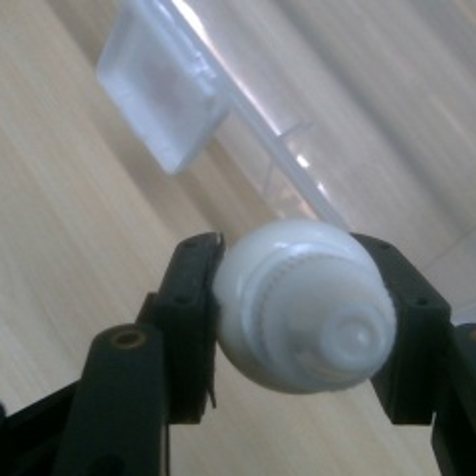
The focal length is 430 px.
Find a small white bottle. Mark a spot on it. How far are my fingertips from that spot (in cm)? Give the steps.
Where the fingertips would meet: at (275, 263), depth ≈ 11.2 cm
Small white bottle: at (308, 322), depth ≈ 6.6 cm
Ahead = object depth - fingertip depth = 6.6 - 11.2 = -4.6 cm
Right of the fingertips ≈ 0.1 cm
Down from the fingertips ≈ 0.6 cm
Distance = √(ahead² + right² + down²) = √((-4.6)² + 0.1² + 0.6²) = 4.6 cm
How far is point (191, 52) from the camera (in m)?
0.168
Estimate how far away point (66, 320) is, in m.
0.251
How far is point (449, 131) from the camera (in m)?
0.271
